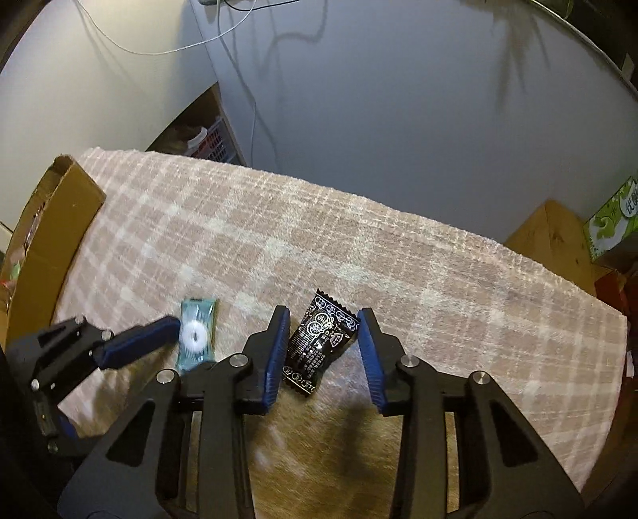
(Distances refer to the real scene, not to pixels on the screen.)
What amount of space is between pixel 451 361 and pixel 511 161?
562mm

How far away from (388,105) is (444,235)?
1.503 feet

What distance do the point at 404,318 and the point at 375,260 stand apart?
38 millimetres

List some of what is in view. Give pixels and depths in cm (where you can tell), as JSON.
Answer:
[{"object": "cardboard box", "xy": [52, 236]}, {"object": "wooden stool", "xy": [554, 240]}, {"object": "black snack packet", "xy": [319, 343], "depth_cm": 11.7}]

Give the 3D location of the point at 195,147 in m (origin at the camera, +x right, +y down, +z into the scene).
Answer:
(-0.365, -0.305, 0.602)

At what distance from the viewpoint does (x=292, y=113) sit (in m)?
0.59

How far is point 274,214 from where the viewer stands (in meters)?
0.16

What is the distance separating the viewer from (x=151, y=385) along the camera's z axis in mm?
57

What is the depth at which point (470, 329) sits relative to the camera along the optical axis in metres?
0.12

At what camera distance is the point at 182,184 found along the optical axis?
182mm

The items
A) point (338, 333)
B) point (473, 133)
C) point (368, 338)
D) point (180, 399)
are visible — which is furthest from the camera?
point (473, 133)

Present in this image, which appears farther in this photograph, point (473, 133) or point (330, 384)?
point (473, 133)

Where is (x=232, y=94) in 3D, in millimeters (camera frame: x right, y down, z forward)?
(-260, -465, 581)

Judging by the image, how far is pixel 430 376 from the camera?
6.8 cm

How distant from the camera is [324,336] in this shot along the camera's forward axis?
0.12 meters

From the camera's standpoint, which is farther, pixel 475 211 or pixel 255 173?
pixel 475 211

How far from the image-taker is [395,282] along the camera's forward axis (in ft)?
0.44

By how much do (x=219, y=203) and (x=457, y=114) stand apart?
0.51 metres
